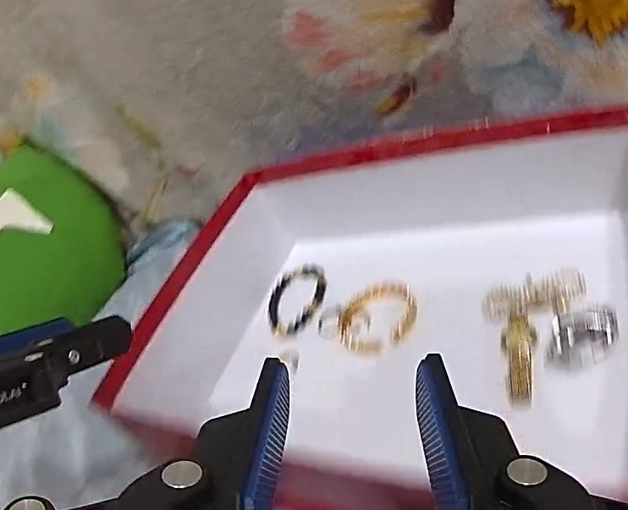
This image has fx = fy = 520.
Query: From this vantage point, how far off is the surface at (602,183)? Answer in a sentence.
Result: The distance between the lens and the surface at (602,183) is 32.4 cm.
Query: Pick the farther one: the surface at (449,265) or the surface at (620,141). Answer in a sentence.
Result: Of the surface at (449,265) and the surface at (620,141), the one sitting further away is the surface at (449,265).
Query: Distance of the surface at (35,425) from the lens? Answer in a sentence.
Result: The image puts the surface at (35,425) at a depth of 46.9 cm.
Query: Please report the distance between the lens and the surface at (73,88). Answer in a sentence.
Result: The distance between the lens and the surface at (73,88) is 54.0 cm.
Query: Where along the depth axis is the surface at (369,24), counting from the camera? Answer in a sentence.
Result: Measured from the camera, the surface at (369,24) is 40.0 cm away.
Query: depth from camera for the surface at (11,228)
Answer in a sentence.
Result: The distance between the lens and the surface at (11,228) is 60.1 cm.
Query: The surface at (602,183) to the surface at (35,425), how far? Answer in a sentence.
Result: As the crow flies, the surface at (602,183) to the surface at (35,425) is 55.9 cm.
